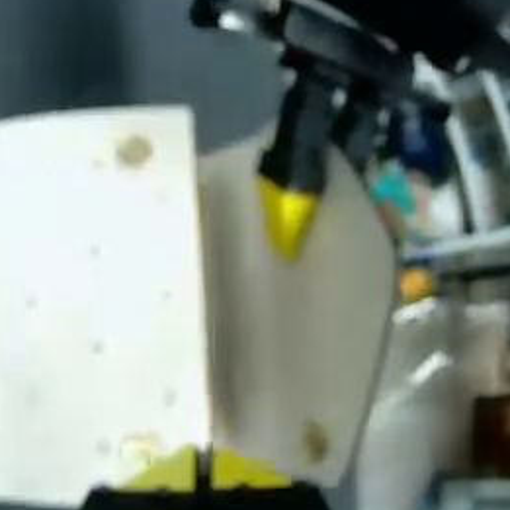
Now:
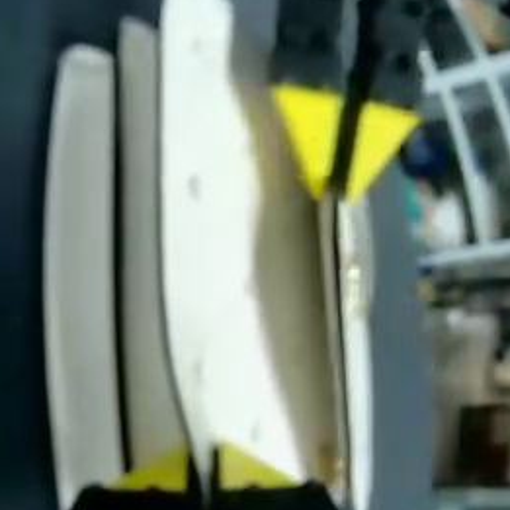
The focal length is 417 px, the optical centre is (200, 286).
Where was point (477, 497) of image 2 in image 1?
[488, 489]
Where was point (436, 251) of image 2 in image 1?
[434, 241]
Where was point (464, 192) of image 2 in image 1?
[460, 181]
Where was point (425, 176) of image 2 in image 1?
[418, 167]
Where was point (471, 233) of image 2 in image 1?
[468, 222]
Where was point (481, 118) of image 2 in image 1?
[475, 105]
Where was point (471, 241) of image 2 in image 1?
[469, 230]
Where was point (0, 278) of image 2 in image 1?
out of view
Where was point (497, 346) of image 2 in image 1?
out of view
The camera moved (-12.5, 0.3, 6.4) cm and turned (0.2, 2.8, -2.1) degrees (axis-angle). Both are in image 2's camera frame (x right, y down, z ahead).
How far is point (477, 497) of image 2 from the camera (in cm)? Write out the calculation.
Match in image 1: (488, 489)
Lens distortion: too large to triangulate
Estimated depth: about 239.8 cm
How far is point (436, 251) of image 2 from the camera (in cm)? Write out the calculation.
Match in image 1: (434, 241)
Lens distortion: too large to triangulate
Estimated depth: about 224.7 cm
